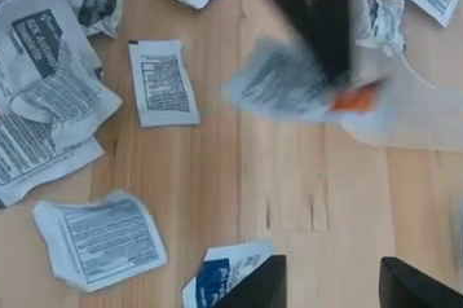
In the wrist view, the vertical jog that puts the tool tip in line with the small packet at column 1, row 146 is one centimetre up.
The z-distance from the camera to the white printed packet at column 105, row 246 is twenty centimetres.
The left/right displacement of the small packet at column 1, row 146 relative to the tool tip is fifteen centimetres to the left.
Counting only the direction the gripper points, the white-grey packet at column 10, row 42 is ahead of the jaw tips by thirteen centimetres.
